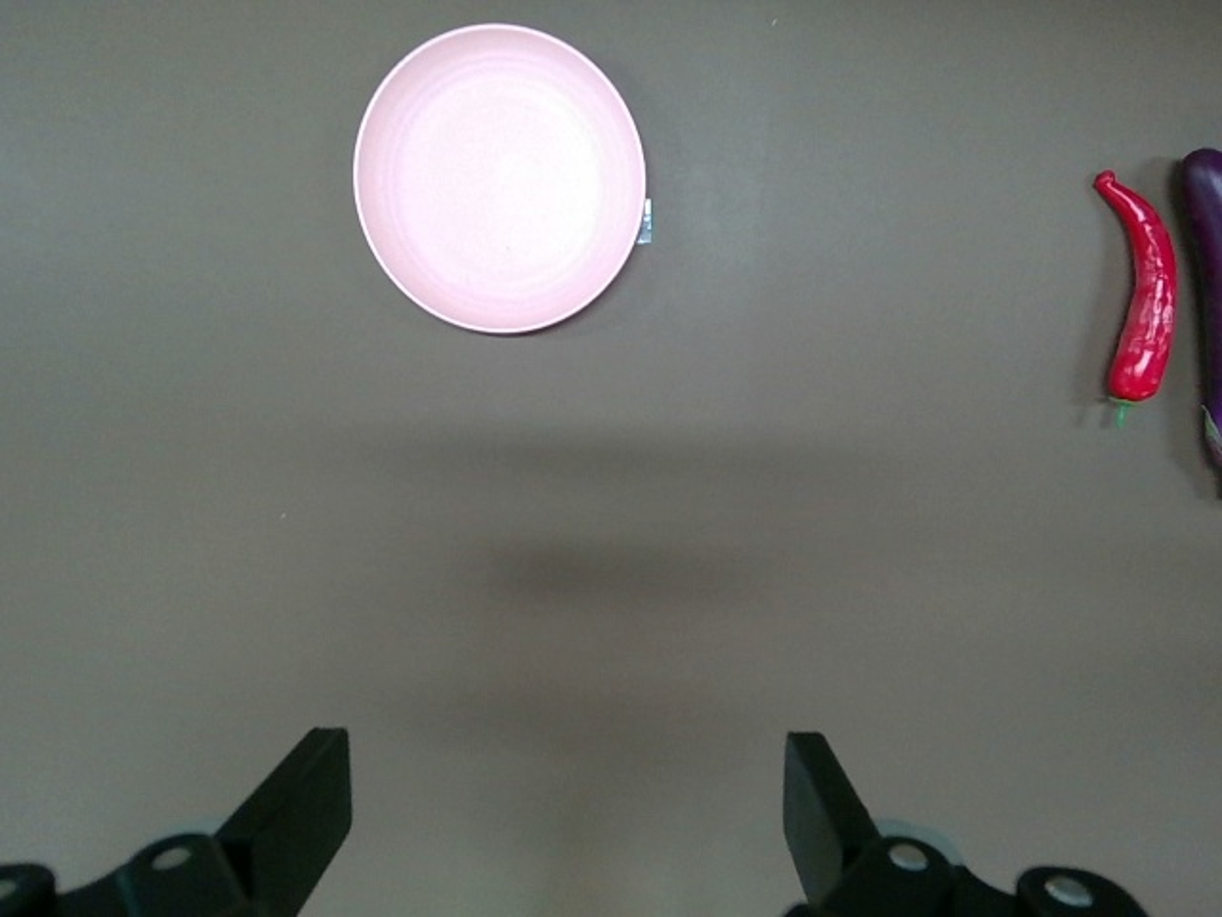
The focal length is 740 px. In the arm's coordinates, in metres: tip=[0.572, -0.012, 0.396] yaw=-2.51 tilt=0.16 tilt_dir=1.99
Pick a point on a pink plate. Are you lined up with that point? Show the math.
Pink plate: at (499, 170)
Spot straight below the gripper: (620, 420)
Gap right in the image ≈ -0.081 m
Gap up in the image ≈ 0.178 m
Image right, in the arm's axes = (cos(yaw), sin(yaw)) = (cos(-2.51), sin(-2.51)) = (-0.807, -0.590)
Image up, in the arm's axes = (-sin(yaw), cos(yaw)) = (0.590, -0.807)
Move = gap right * image right + gap up * image up = -0.081 * (-0.807, -0.590) + 0.178 * (0.590, -0.807) = (0.170, -0.096) m
Target = tip + move = (0.572, -0.012) + (0.170, -0.096) = (0.742, -0.108) m
Length of the move = sqrt(0.170^2 + (-0.096)^2) = 0.195 m
Lined up (within 0.02 m)? 0.195 >= 0.02, so no
